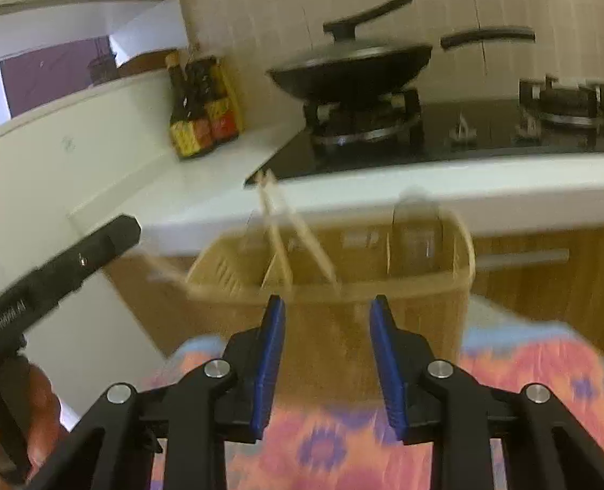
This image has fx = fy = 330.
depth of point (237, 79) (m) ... 0.879
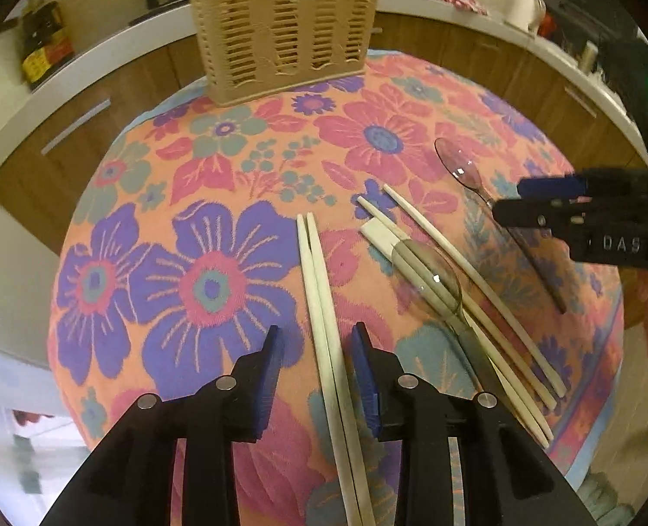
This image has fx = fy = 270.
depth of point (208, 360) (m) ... 0.120
